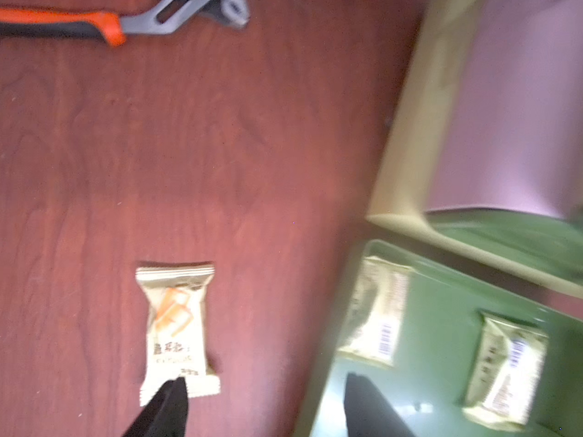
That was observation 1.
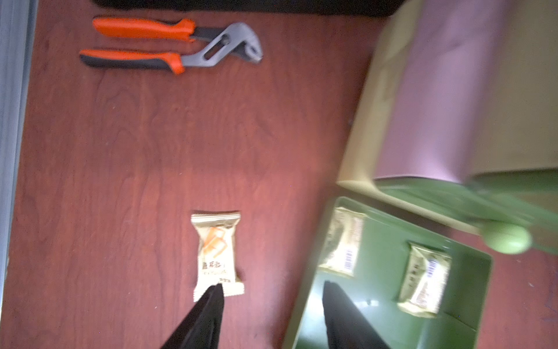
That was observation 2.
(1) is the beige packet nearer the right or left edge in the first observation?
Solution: Right.
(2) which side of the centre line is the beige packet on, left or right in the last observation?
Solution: Right.
